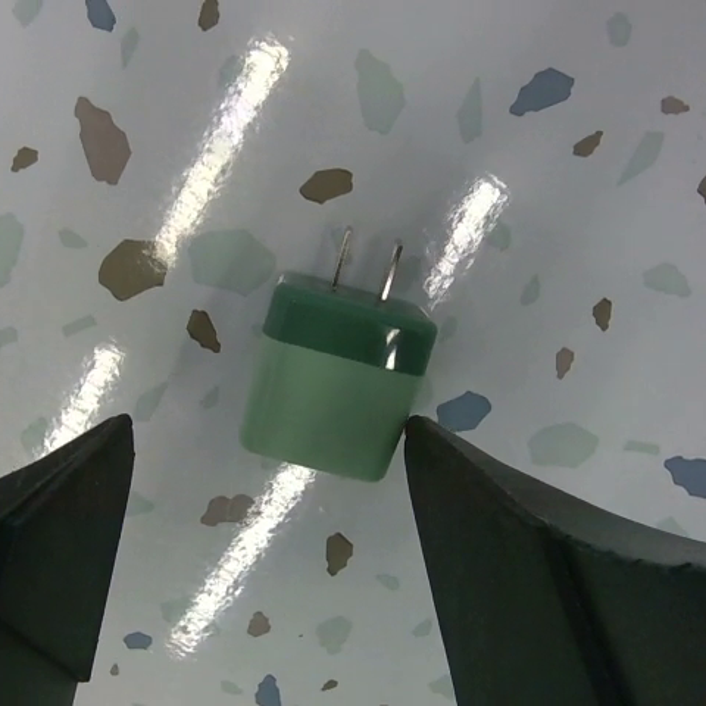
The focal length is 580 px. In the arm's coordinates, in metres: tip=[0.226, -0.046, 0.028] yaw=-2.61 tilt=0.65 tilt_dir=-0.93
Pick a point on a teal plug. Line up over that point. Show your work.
Teal plug: at (344, 353)
Where the gripper would land: (267, 431)
Offset right in the image: about 0.019 m
Offset up in the image: about 0.022 m
Image right, in the arm's axes = (cos(yaw), sin(yaw)) = (cos(-2.61), sin(-2.61)) = (-0.862, -0.507)
Image up, in the arm's axes = (-sin(yaw), cos(yaw)) = (0.507, -0.862)
Move = offset right * image right + offset up * image up = 0.019 * (-0.862, -0.507) + 0.022 * (0.507, -0.862) = (-0.005, -0.029) m
New position = tip + move = (0.226, -0.046) + (-0.005, -0.029) = (0.221, -0.075) m
Distance to move = sqrt((-0.005)^2 + (-0.029)^2) = 0.029 m
Lined up before the move (within 0.02 m)? 0.029 >= 0.02, so no
